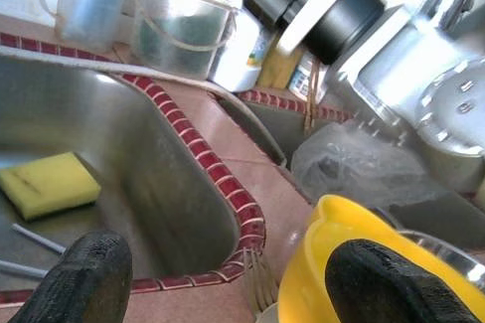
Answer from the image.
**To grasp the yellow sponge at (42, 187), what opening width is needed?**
approx. 91 millimeters

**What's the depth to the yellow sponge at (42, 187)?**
approx. 434 millimeters

